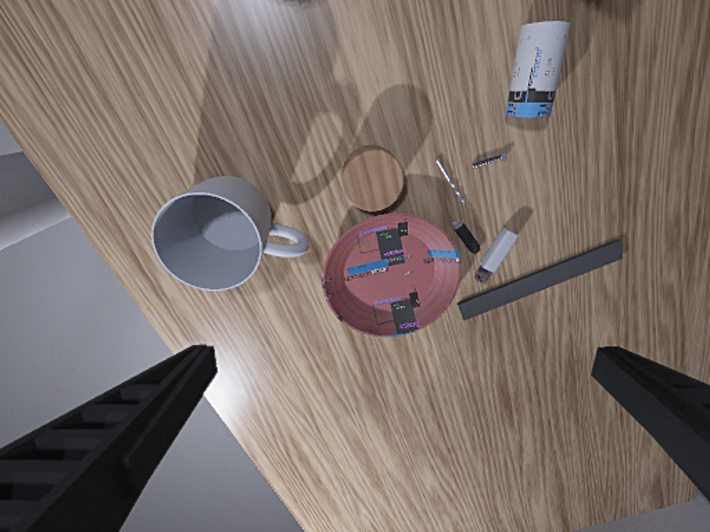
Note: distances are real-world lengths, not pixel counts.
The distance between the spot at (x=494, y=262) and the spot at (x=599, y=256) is 4 inches.
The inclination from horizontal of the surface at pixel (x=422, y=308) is 35°.
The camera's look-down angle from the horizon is 64°.
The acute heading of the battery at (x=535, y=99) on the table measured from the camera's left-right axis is 90°.
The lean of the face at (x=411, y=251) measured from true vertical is 90°.
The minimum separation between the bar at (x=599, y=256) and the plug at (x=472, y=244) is 2 inches.
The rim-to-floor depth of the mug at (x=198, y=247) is 3 inches.
